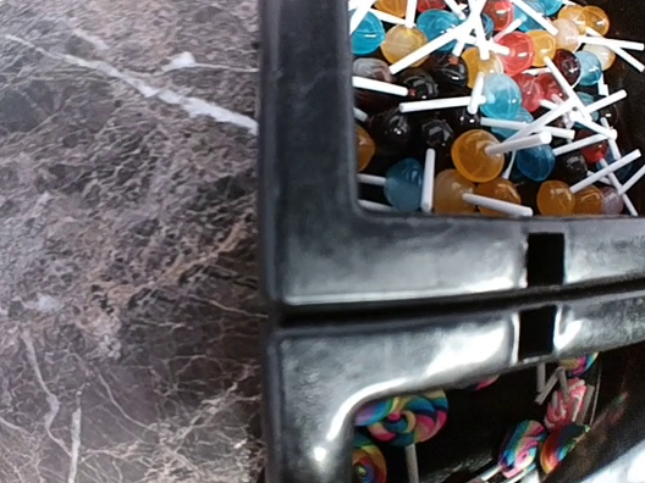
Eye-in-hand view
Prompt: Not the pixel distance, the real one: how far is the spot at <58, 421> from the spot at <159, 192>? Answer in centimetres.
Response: about 9.5 centimeters

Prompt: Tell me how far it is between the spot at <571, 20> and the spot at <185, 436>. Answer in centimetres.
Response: about 21.5 centimeters

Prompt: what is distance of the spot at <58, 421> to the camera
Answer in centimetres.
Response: about 12.5 centimeters

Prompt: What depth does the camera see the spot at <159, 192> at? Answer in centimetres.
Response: about 13.4 centimeters

